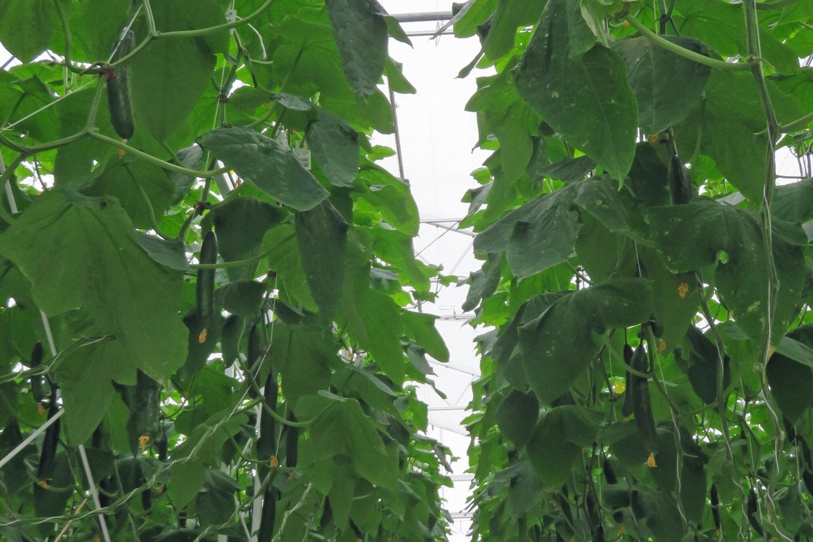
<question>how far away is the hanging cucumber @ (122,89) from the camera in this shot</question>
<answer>2.00 metres</answer>
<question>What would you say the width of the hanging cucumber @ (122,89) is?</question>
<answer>0.04 metres</answer>
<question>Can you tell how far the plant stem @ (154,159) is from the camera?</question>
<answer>1.97 metres</answer>
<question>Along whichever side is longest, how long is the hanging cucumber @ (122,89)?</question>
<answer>0.17 metres</answer>
